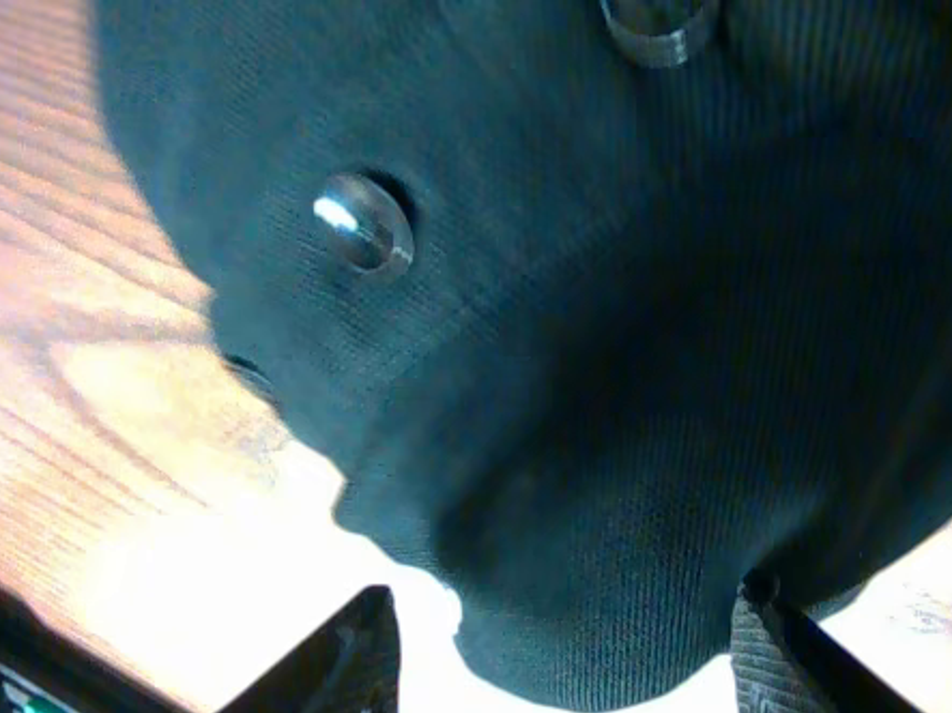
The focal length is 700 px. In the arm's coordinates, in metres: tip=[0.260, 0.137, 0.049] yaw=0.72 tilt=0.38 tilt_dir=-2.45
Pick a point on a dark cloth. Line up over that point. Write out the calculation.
Dark cloth: pixel (828, 258)
Spot straight below the gripper: (629, 514)
Offset right in the image ~ 0.026 m
Offset up in the image ~ 0.044 m
Image right, in the arm's axes = (cos(yaw), sin(yaw)) = (cos(0.72), sin(0.72)) = (0.752, 0.659)
Image up, in the arm's axes = (-sin(yaw), cos(yaw)) = (-0.659, 0.752)
Move = offset right * image right + offset up * image up = 0.026 * (0.752, 0.659) + 0.044 * (-0.659, 0.752) = (-0.009, 0.050) m
New position = tip + move = (0.260, 0.137) + (-0.009, 0.050) = (0.251, 0.187) m
Length of the move = sqrt((-0.009)**2 + 0.050**2) = 0.051 m
Lined up already (within 0.02 m)? 0.051 >= 0.02, so no
